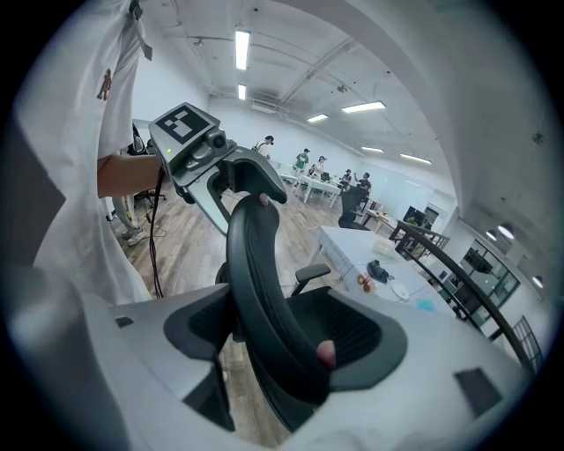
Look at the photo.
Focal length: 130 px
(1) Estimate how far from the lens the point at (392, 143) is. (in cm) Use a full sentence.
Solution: In camera coordinates, the point at (392, 143) has a depth of 427.7 centimeters.
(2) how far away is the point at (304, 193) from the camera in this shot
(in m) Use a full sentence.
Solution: The depth of the point at (304, 193) is 5.063 meters.
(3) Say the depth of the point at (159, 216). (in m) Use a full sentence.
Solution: The camera sees the point at (159, 216) at a depth of 1.646 meters.
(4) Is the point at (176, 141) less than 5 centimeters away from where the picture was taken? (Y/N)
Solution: N
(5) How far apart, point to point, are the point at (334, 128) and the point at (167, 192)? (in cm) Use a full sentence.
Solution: The estimated distance from the point at (167, 192) to the point at (334, 128) is 634.3 centimeters.
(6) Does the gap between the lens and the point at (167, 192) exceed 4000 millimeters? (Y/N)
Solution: N
